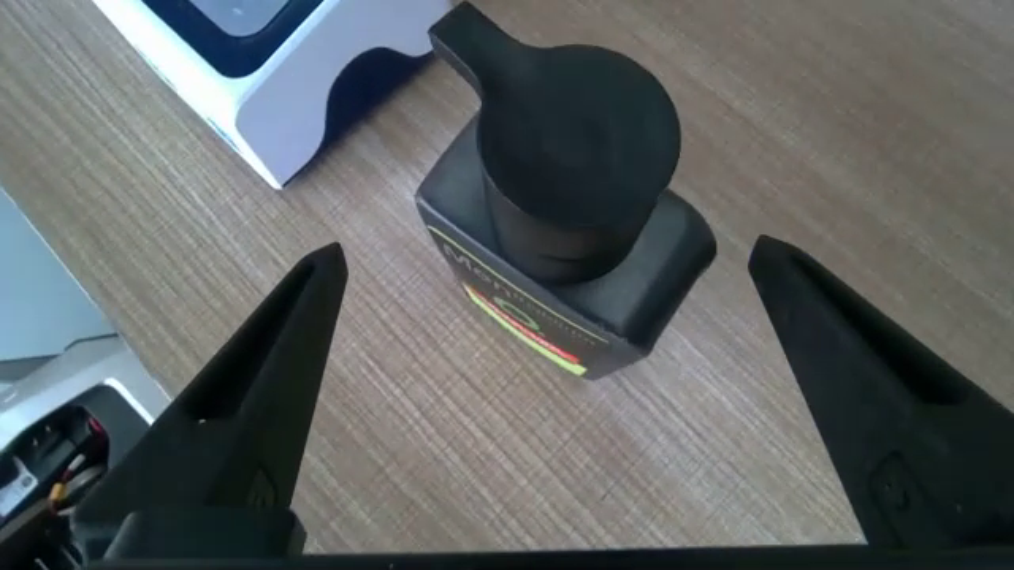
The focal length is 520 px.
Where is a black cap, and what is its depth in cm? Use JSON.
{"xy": [579, 121], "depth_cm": 8.3}
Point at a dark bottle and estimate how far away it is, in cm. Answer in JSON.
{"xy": [575, 246], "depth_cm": 8.7}
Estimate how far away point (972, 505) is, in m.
0.064
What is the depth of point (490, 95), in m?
0.084
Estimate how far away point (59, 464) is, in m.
0.736
